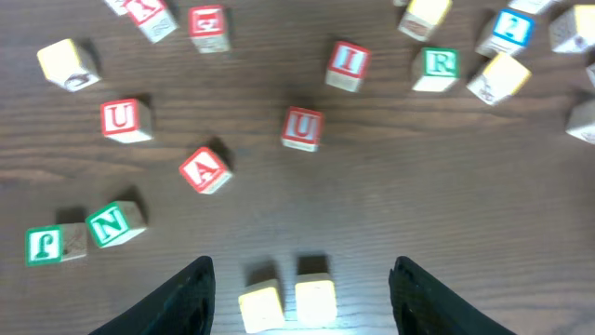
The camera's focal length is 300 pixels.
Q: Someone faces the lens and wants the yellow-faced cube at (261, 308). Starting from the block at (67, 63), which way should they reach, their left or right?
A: Left
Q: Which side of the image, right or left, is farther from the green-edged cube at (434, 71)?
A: Left
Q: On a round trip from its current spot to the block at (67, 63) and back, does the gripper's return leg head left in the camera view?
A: No
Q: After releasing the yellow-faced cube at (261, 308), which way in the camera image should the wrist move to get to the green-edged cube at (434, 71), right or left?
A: Right
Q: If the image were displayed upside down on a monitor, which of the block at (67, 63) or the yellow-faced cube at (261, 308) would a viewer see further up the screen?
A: The yellow-faced cube
